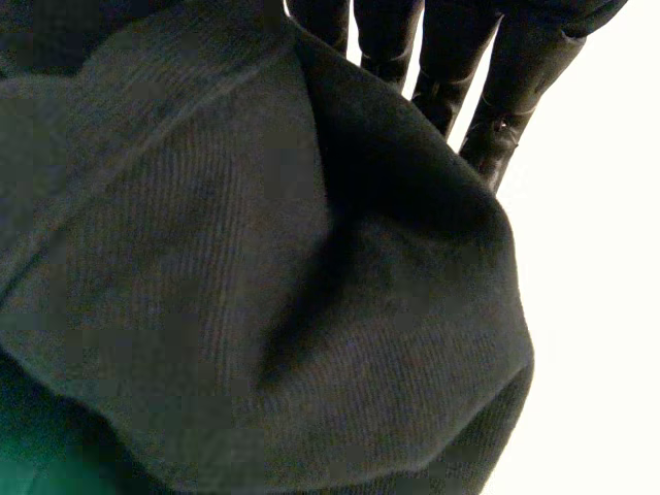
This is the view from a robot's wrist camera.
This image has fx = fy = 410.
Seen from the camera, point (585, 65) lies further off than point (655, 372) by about 10 cm.
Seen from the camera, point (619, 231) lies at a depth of 48 cm.
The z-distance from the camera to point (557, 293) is 47 cm.
